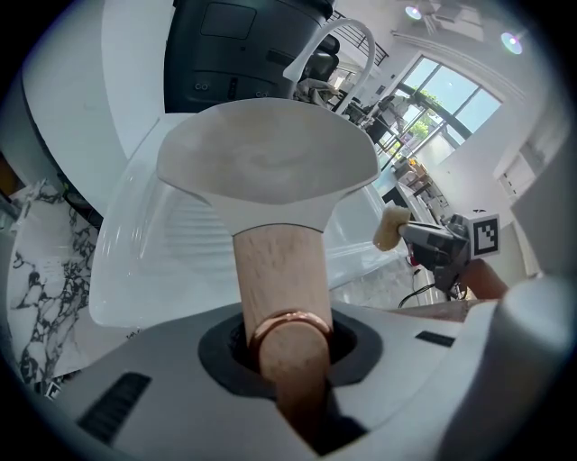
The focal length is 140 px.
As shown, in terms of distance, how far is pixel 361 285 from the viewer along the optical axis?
1252 millimetres

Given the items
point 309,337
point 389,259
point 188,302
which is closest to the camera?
point 309,337

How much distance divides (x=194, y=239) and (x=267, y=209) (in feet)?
0.595

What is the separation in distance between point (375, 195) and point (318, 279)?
50.2 centimetres

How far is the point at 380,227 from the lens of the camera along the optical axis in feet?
0.814

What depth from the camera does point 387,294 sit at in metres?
1.329

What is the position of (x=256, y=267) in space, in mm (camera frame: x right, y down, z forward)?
(-16, 19, 64)

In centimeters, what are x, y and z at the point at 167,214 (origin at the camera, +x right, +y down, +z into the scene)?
(-21.2, -2.6, 19.1)

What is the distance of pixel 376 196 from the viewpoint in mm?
440

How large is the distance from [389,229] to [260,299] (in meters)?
0.266

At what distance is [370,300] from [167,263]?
1.646 m

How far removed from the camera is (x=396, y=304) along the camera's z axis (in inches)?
52.12

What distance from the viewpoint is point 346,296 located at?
113.6 centimetres

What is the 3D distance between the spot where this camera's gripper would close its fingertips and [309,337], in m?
0.054

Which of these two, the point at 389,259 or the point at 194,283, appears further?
the point at 389,259

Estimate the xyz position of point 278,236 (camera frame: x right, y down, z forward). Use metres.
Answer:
(-0.005, 0.003, 0.067)

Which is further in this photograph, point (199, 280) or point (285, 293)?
point (199, 280)

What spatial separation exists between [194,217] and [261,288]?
0.720 feet

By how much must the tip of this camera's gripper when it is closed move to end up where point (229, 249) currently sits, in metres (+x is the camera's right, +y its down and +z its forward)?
(-0.099, -0.022, 0.091)

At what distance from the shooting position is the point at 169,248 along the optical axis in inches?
6.38

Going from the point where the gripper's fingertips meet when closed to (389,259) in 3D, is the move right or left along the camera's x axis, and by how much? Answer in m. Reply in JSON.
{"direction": "right", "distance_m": 0.263}

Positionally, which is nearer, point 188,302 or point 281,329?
point 281,329

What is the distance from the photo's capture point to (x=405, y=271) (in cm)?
166.7

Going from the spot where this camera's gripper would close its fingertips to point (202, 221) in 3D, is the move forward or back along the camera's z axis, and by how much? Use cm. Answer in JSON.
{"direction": "forward", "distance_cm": 10.3}

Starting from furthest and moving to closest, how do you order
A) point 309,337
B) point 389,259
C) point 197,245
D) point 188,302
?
1. point 389,259
2. point 197,245
3. point 188,302
4. point 309,337

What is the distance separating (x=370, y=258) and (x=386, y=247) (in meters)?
0.058

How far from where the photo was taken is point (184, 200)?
22.1cm
